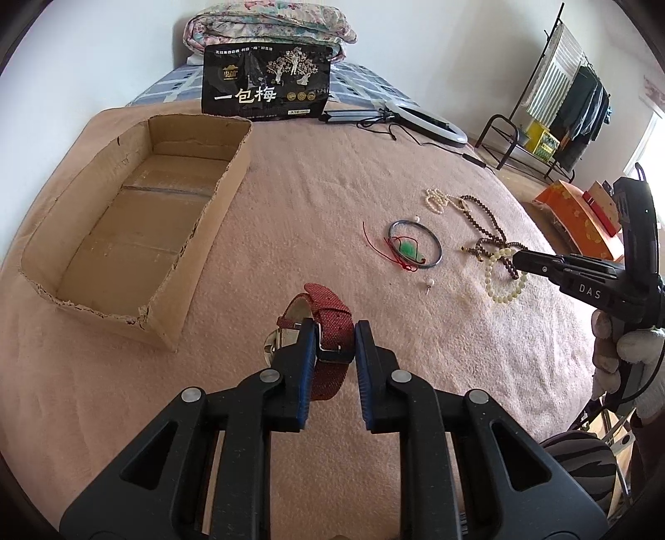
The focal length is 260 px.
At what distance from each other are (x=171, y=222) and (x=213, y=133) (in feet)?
0.439

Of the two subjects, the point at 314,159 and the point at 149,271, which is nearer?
the point at 149,271

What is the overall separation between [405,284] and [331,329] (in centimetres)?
15.4

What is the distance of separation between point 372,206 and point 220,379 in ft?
0.836

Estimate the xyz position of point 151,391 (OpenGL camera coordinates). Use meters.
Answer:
(-0.133, -0.095, -0.134)

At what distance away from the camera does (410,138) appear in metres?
0.510

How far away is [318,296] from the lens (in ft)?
0.417

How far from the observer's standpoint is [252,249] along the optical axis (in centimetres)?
23.1

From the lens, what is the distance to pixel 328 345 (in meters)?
0.108

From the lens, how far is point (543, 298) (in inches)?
11.63

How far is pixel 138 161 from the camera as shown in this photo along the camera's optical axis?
25.0cm

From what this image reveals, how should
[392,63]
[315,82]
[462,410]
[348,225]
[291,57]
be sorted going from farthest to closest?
[392,63]
[315,82]
[291,57]
[348,225]
[462,410]

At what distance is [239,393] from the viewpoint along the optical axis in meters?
0.065

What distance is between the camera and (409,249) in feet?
0.921

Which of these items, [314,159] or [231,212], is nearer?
[231,212]

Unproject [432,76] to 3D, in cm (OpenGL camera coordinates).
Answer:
(72.0, 135.2, -141.2)

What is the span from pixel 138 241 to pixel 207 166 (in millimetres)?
137

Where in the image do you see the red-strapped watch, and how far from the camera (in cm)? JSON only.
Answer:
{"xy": [328, 332], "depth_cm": 11.1}
